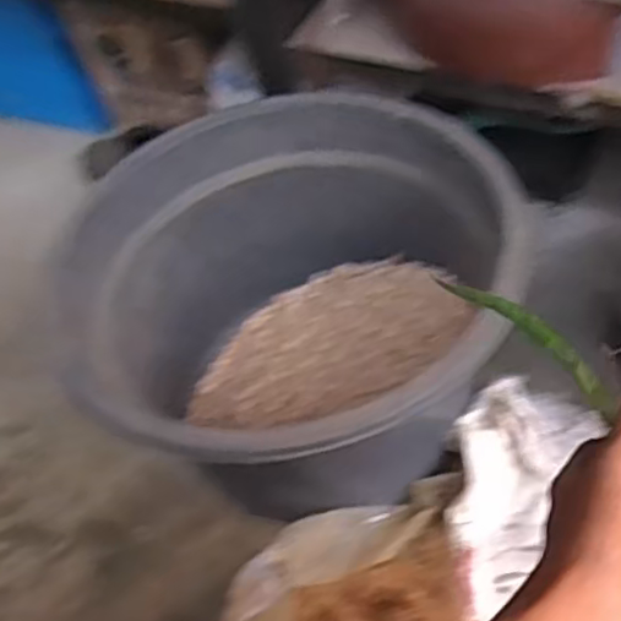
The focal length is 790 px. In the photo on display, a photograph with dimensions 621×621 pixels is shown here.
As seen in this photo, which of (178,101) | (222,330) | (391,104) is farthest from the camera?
(178,101)

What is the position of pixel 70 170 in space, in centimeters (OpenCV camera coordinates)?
(-37.5, -21.3, 142.4)

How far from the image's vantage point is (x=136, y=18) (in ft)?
4.211

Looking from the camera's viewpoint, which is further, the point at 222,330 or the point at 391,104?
the point at 222,330

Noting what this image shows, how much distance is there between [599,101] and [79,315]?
23.20 inches

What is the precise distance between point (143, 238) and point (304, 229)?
0.316 meters

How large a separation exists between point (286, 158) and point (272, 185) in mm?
146

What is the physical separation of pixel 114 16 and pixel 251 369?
1.876ft

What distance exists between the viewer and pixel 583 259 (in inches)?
47.98

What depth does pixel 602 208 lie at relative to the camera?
1.195 meters

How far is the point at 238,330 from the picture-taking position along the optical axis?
1.168 metres

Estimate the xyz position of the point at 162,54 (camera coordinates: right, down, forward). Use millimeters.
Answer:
(-210, -373, 1331)

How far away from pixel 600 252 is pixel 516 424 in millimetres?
464

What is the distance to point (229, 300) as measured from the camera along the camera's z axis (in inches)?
46.09

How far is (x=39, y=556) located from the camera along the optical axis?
1.010 m

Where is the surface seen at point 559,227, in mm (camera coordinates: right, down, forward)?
(386, -128, 1218)

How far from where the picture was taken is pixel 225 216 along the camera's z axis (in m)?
1.134

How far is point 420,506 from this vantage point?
0.867 metres

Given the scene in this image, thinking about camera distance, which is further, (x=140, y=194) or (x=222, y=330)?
(x=222, y=330)

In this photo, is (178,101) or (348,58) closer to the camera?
(348,58)

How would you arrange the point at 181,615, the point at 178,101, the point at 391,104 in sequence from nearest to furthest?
1. the point at 181,615
2. the point at 391,104
3. the point at 178,101

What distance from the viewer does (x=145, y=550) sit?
3.297 feet

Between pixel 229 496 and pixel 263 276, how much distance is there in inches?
14.77
